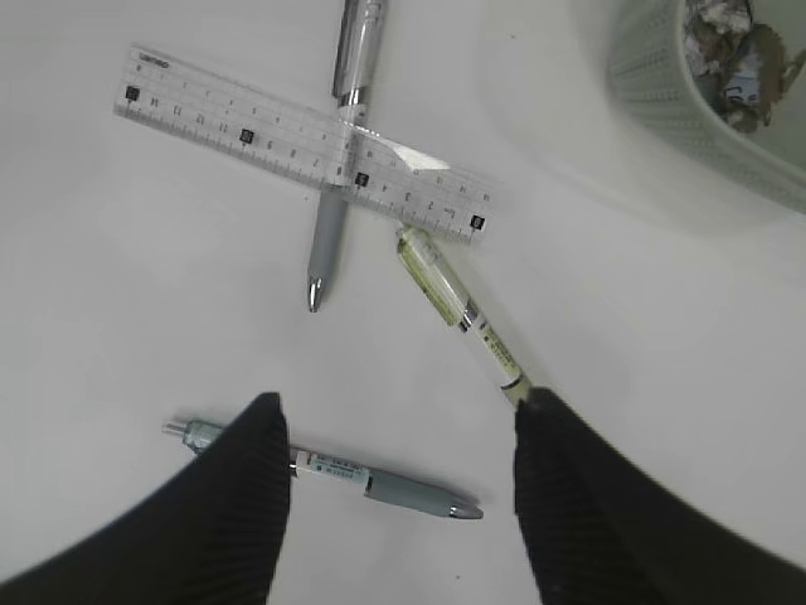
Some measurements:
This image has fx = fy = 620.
<question>Tell me how much farther the gripper must advance to line up with the silver pen at (362,19).</question>
<answer>16.3 cm</answer>
<question>How do I reposition the tool tip sideways and up or down so it's aimed at the silver pen at (362,19)?</question>
<answer>Left 1.1 cm, then up 6.5 cm</answer>
